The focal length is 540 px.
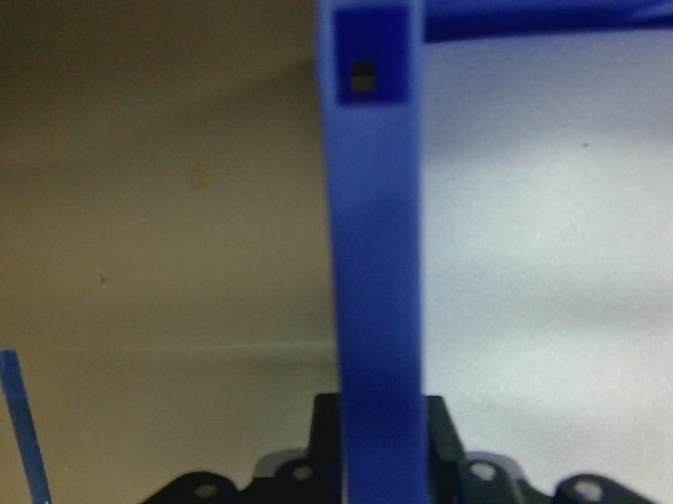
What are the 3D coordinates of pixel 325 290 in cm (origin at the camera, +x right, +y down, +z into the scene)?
(-0.4, 1.5, 21.4)

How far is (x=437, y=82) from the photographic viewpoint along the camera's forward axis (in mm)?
187

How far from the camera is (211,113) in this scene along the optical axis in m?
0.198

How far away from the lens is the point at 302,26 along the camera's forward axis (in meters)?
0.188

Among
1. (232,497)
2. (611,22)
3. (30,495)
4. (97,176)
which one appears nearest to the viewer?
(232,497)

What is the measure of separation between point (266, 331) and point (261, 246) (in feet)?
0.119

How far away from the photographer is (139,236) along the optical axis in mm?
212

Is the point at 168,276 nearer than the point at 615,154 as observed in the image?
No

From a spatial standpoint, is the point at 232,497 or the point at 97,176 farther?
the point at 97,176

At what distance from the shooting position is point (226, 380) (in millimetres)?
227

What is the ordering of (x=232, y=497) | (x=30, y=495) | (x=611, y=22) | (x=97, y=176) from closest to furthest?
(x=232, y=497), (x=611, y=22), (x=97, y=176), (x=30, y=495)

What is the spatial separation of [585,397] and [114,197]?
198 millimetres

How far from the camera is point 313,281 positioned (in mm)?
214

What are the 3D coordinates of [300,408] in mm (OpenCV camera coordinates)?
(-15, 66, 229)

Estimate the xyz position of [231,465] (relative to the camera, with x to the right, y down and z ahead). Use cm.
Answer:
(-4.6, 9.5, 23.9)

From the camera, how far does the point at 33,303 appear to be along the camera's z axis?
0.727ft

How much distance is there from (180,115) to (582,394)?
7.31 inches

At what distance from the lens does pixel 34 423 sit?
23.8 centimetres

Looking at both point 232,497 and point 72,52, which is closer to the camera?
point 232,497

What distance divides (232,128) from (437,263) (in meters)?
0.089

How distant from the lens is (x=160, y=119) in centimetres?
19.9

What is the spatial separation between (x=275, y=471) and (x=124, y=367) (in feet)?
0.453
